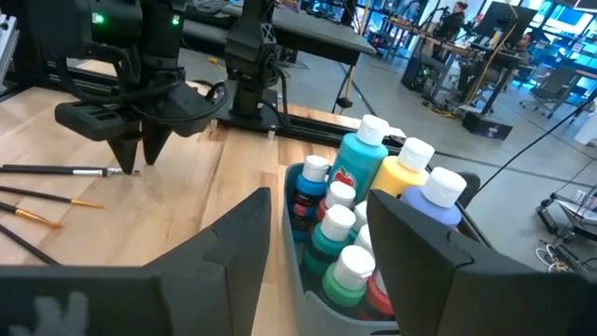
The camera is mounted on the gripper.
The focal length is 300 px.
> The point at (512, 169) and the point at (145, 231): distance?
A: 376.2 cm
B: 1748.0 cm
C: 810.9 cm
A: 376.2 cm
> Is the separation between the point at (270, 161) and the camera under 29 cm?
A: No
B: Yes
A: No
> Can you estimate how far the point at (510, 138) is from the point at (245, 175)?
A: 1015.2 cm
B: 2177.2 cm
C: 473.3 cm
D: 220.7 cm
C: 473.3 cm
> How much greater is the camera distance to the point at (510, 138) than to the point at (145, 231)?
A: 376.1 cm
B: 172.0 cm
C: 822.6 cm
A: 376.1 cm
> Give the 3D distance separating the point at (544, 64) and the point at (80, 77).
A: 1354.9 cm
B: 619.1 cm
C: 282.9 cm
B: 619.1 cm
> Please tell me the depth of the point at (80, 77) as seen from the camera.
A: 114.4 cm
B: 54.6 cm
B: 54.6 cm
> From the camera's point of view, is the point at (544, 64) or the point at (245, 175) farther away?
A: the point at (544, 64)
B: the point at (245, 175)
A: the point at (544, 64)
